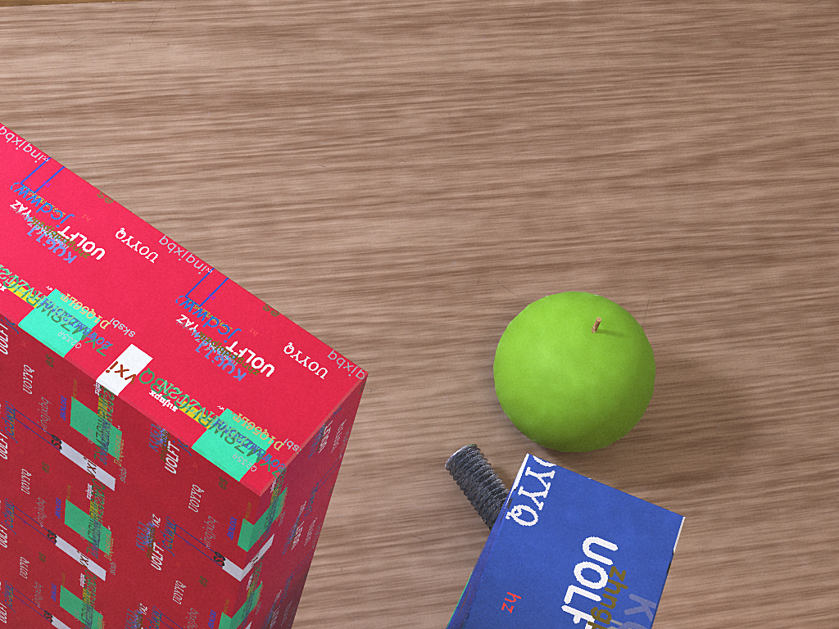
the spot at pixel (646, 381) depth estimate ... 0.91 meters.
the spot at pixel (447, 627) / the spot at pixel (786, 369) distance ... 0.32 meters.
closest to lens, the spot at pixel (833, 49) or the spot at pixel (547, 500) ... The spot at pixel (547, 500).
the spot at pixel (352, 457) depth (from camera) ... 0.92 meters.
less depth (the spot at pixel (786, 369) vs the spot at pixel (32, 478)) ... The spot at pixel (32, 478).
